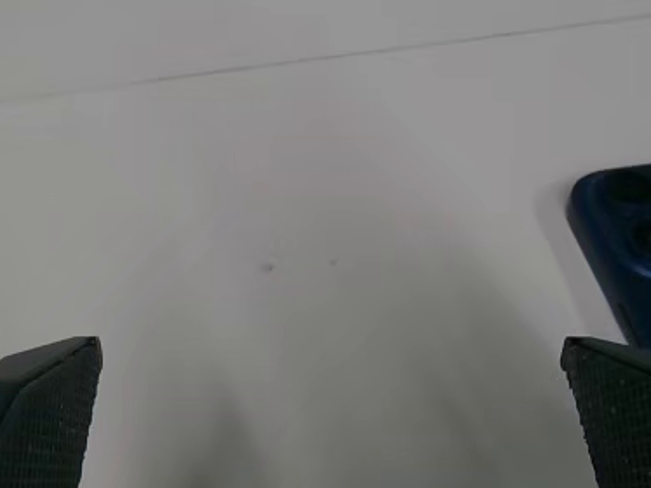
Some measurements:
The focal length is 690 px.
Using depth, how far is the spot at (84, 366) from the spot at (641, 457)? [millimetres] They're about 72 millimetres apart.
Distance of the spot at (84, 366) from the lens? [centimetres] It's roughly 9 centimetres from the lens.
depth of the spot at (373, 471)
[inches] About 6 inches from the camera.
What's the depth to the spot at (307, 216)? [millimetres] That's 200 millimetres.
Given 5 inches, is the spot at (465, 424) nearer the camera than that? Nope.
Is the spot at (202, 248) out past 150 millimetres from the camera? Yep.
